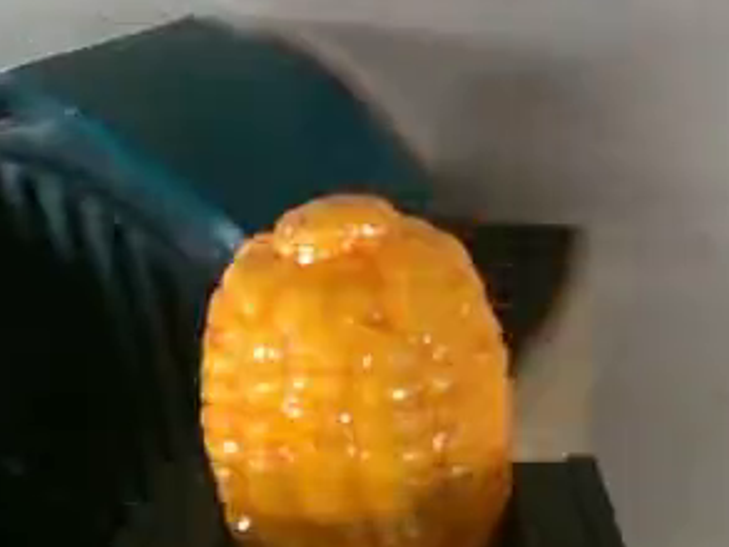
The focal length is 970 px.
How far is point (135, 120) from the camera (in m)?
0.236
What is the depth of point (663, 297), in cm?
32.3
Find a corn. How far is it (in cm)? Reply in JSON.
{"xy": [352, 364], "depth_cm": 11.3}
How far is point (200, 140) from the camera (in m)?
0.244
